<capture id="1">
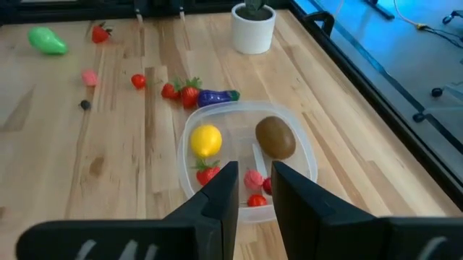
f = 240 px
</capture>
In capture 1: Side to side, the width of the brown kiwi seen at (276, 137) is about 2 in.
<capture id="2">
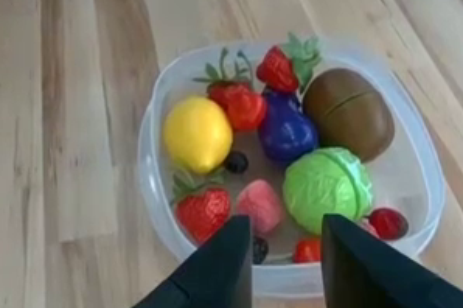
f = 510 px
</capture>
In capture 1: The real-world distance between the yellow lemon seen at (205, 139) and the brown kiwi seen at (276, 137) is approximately 4 in.
